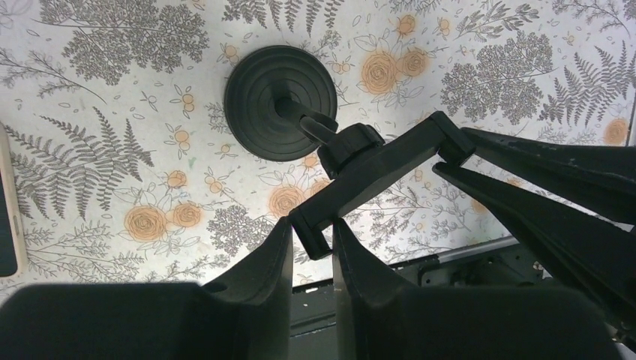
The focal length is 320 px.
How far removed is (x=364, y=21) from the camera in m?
0.325

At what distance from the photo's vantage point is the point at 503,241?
0.449 metres

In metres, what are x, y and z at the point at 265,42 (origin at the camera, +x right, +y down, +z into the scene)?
(-0.052, -0.136, 0.309)

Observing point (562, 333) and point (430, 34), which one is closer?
point (562, 333)

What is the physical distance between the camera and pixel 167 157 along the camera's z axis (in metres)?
0.316

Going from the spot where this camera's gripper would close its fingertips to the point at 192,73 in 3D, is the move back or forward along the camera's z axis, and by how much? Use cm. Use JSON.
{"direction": "forward", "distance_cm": 15.2}

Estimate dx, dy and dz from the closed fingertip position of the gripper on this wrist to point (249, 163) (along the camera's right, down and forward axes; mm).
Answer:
(-71, -40, 188)

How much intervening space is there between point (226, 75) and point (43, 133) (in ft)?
0.559

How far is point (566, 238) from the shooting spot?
0.097 m

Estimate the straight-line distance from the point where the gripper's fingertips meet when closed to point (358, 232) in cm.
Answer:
25.0

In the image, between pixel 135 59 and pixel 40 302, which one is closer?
pixel 40 302

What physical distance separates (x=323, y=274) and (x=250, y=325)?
34.7 cm

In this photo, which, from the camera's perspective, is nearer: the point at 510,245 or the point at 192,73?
the point at 192,73

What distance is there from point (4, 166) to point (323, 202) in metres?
0.311

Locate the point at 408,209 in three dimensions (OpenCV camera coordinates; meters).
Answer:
(0.110, 0.032, 0.399)

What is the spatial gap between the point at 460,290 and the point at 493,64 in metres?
0.414

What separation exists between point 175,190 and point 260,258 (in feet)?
0.874

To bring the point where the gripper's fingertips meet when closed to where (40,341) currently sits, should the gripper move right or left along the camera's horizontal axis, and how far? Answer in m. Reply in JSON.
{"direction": "left", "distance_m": 0.024}

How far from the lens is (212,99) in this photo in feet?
1.021

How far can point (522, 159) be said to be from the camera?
11.6 centimetres

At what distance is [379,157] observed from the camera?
12.8 centimetres

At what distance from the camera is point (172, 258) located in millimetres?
345

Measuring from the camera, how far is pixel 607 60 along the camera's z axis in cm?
40.7

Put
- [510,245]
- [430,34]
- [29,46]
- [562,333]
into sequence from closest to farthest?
1. [562,333]
2. [29,46]
3. [430,34]
4. [510,245]

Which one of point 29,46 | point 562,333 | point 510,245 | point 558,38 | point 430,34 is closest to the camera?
point 562,333

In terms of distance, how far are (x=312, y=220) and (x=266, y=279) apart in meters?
0.050

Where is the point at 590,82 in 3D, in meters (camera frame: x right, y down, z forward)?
(0.349, -0.130, 0.410)
